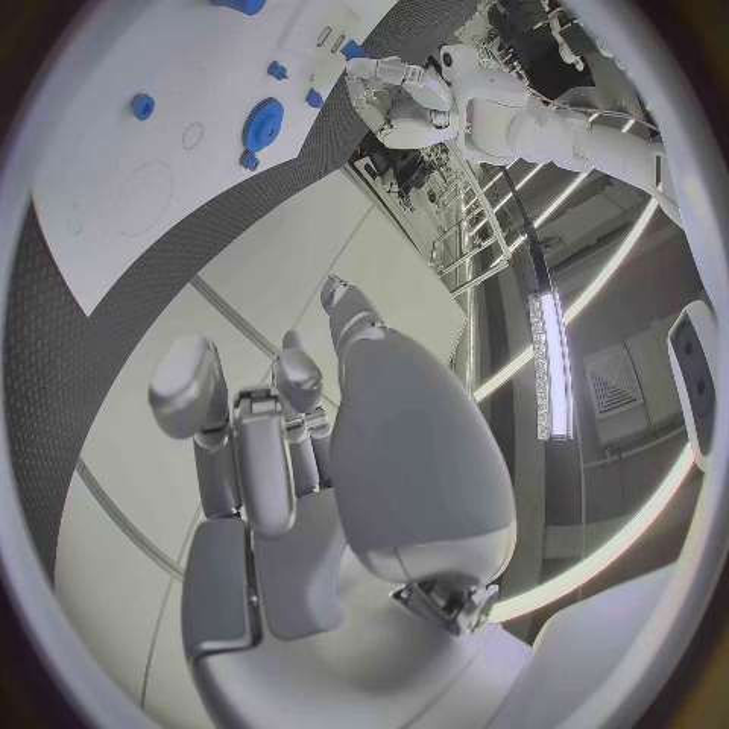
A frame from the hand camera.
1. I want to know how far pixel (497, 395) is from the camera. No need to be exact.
2.2 metres
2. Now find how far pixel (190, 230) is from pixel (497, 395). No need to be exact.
2.8 metres
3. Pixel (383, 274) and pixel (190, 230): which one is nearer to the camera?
Pixel (190, 230)
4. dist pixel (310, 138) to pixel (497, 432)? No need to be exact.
2.6 metres
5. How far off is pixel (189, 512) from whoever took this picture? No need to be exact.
0.9 metres
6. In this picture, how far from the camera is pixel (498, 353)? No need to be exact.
2.3 metres
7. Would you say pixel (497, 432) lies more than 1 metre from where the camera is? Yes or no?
Yes
